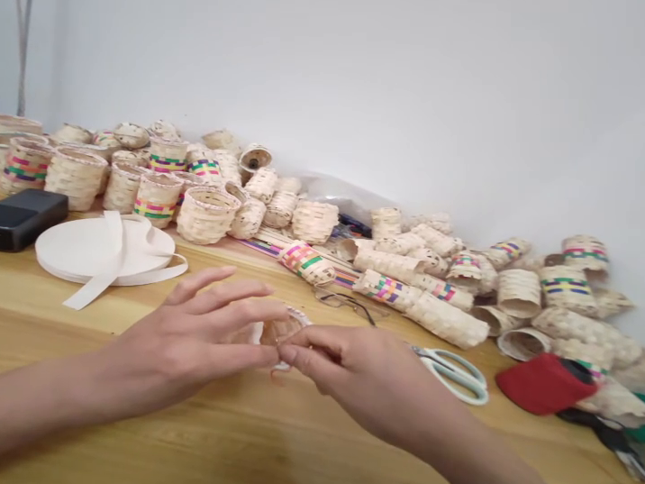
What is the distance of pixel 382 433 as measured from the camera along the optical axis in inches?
6.47

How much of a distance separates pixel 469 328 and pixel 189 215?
486 mm

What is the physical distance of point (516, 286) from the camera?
22.55 inches

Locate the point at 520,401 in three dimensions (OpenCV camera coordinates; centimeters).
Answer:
(25.6, 27.9, 43.1)

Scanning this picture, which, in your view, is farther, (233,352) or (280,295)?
(280,295)

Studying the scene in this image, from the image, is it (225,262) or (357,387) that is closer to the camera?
(357,387)

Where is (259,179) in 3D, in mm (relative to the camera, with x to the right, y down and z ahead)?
(-135, -177, 591)

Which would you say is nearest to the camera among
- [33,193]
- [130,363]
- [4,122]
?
[130,363]

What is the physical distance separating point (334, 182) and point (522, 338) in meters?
0.574

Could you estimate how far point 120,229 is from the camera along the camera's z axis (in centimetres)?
36.2

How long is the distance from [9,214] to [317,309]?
43.7 cm

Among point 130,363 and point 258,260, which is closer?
point 130,363

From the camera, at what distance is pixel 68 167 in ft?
1.167

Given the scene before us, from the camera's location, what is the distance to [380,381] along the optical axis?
173mm

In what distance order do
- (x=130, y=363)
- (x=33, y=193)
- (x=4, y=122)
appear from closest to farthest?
(x=130, y=363) < (x=33, y=193) < (x=4, y=122)

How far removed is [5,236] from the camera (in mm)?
271

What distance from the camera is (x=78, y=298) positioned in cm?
27.0

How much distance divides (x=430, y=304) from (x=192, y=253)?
396 mm

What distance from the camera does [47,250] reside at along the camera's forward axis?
290 millimetres

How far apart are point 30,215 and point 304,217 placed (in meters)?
0.424

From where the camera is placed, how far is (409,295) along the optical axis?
1.639ft

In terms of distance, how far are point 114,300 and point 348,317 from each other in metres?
0.325

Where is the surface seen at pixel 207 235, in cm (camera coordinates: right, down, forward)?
(-18.8, -1.5, 44.1)
